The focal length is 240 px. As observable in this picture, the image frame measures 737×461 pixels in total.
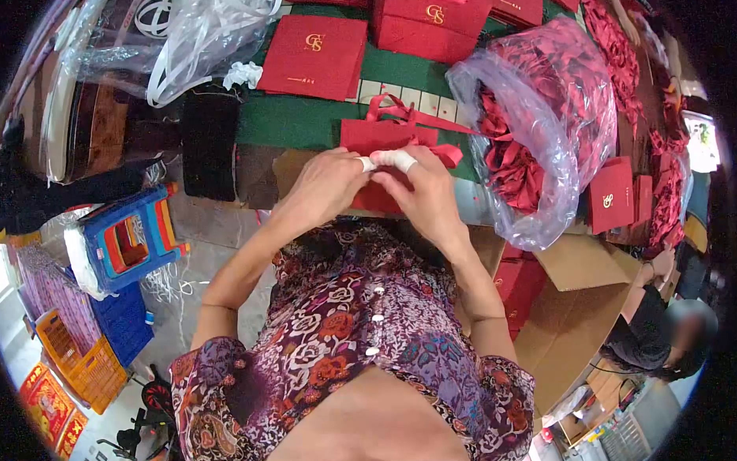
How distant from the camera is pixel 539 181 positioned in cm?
31.7

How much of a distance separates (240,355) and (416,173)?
28.7cm

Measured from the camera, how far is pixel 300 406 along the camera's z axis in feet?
0.515

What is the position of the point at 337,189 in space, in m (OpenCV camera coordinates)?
(-0.034, -0.045, 0.267)

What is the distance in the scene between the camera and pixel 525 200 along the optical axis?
1.109 ft

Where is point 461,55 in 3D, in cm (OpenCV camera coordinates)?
(14.2, -25.7, 27.2)

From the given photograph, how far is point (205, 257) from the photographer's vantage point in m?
0.987

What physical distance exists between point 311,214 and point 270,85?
0.730 ft

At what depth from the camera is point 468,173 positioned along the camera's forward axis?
37.4 centimetres

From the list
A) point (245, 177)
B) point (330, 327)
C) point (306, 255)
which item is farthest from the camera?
point (306, 255)

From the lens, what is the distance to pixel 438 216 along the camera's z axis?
271 mm

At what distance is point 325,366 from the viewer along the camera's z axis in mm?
195

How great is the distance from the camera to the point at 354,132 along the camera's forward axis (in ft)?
1.058

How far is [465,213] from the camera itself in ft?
1.291

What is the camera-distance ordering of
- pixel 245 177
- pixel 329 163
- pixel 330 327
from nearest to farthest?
pixel 330 327 < pixel 329 163 < pixel 245 177

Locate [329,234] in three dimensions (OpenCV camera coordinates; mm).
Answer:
(-75, 8, 464)

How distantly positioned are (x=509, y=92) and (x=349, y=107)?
0.763ft

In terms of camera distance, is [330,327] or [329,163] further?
[329,163]

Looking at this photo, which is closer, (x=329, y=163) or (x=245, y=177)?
(x=329, y=163)

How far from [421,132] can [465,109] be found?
0.089 meters

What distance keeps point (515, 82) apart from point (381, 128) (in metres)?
0.210

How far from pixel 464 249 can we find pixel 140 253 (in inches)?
53.14
